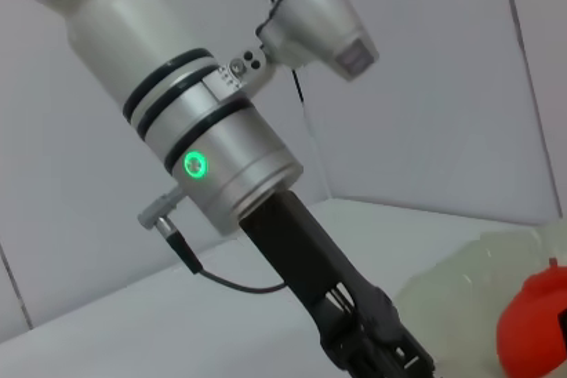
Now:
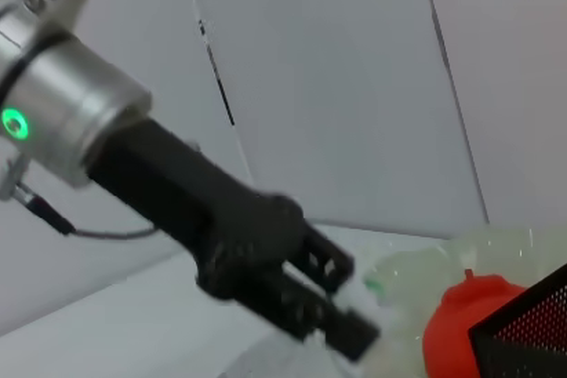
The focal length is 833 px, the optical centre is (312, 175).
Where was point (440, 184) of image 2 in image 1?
[512, 169]
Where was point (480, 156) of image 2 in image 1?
[554, 143]
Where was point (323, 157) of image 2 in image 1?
[393, 140]
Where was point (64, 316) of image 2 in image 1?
[143, 287]
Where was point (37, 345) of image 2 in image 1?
[121, 314]
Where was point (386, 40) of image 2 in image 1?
[463, 27]
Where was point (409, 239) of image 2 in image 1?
[478, 222]
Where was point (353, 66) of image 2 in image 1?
[428, 52]
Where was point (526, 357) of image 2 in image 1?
out of view
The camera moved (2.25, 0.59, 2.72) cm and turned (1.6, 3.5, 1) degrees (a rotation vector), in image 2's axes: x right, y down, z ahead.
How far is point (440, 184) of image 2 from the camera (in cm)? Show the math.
Match in image 1: (512, 169)
Lens distortion: small
Without the rotation = (512, 169) rotated by (-1.6, -3.5, -1) degrees = (459, 189)
Disparity in x = 459 - 440 = 19 px
Pixels from centre = 459 - 312 = 147 px
Depth = (focal length * move right - pixels from centre * move ahead) / disparity = (833 * 2.25 - 147 * 2.72) / 19 = (1874.25 - 399.84) / 19 = 1474.41 / 19 = 77.6 cm
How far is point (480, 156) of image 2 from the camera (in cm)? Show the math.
Match in image 1: (554, 143)
Lens distortion: small
Without the rotation = (554, 143) rotated by (-1.6, -3.5, -1) degrees = (499, 163)
Disparity in x = 499 - 480 = 19 px
Pixels from centre = 499 - 312 = 187 px
Depth = (focal length * move right - pixels from centre * move ahead) / disparity = (833 * 2.25 - 187 * 2.72) / 19 = (1874.25 - 508.64) / 19 = 1365.61 / 19 = 71.9 cm
